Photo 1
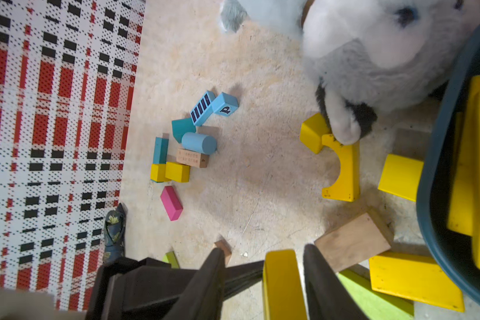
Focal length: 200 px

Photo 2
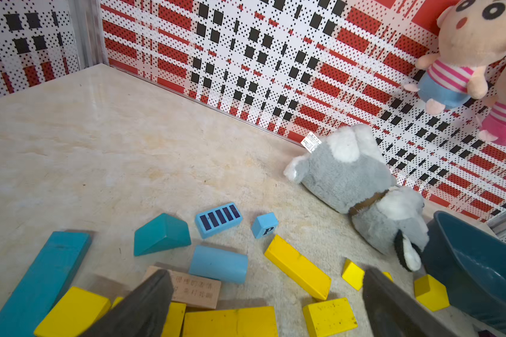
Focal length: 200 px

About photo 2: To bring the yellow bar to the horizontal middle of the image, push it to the right.
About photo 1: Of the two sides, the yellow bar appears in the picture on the right.
